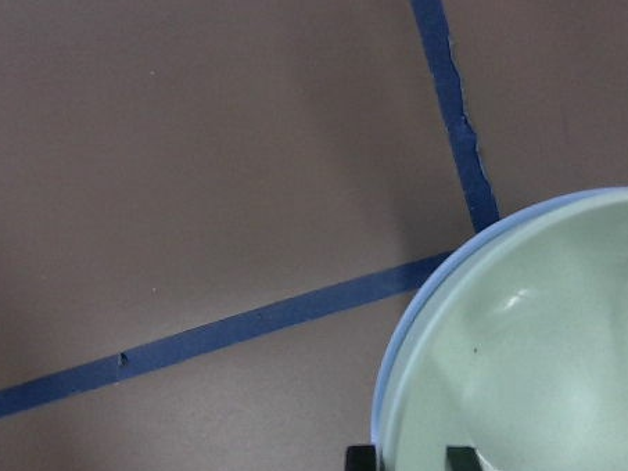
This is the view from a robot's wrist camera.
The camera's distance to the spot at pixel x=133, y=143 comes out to 229 mm.
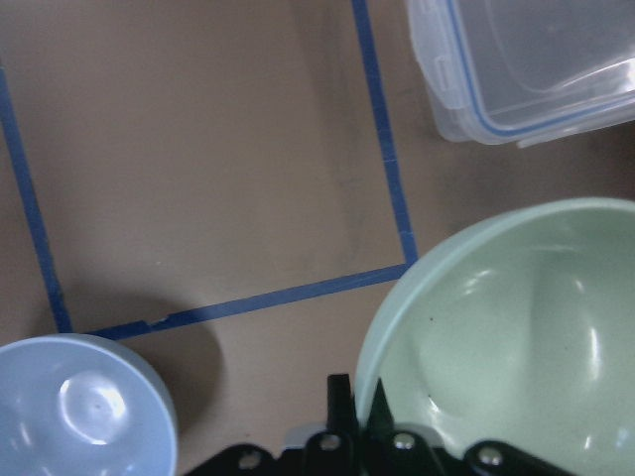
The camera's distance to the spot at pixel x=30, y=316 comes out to 318 mm.
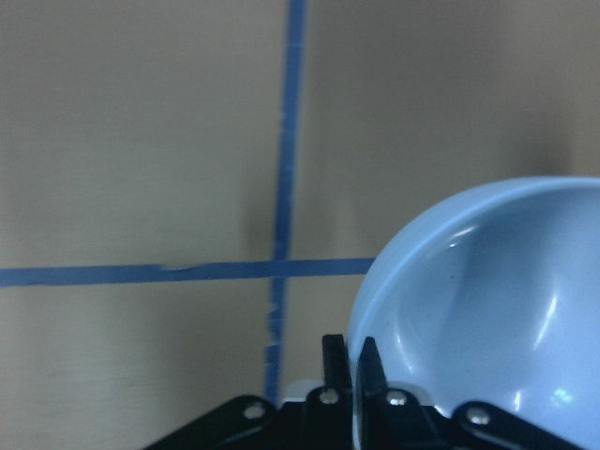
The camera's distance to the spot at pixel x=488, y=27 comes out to 250 mm.
